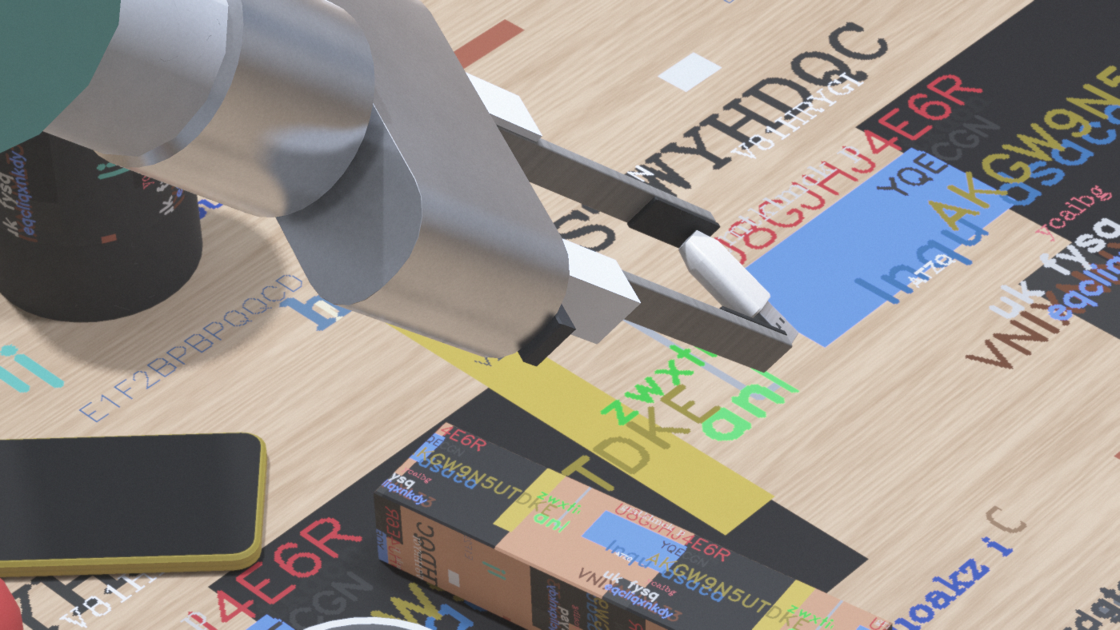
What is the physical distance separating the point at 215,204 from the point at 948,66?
32.4cm

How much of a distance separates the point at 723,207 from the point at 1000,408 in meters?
0.163

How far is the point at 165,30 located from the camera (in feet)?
2.424

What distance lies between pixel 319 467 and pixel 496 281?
600mm

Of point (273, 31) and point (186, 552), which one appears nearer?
point (273, 31)

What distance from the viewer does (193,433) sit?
1.392 meters

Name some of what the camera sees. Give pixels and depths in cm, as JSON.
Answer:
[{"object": "plug", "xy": [730, 281], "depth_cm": 92.7}]

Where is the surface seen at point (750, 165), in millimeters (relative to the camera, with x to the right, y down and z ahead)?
(80, -63, 1522)

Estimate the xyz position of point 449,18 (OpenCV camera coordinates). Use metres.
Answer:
(-0.049, -0.131, 1.606)

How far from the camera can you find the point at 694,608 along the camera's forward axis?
127.5 centimetres

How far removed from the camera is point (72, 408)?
55.76 inches

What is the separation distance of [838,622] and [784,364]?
181mm

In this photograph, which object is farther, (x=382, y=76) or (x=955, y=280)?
(x=955, y=280)

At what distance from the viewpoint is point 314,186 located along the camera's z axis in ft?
2.578

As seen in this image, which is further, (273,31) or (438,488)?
(438,488)

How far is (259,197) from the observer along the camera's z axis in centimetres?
78.4

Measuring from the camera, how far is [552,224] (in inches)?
32.26

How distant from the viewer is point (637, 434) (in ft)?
4.582
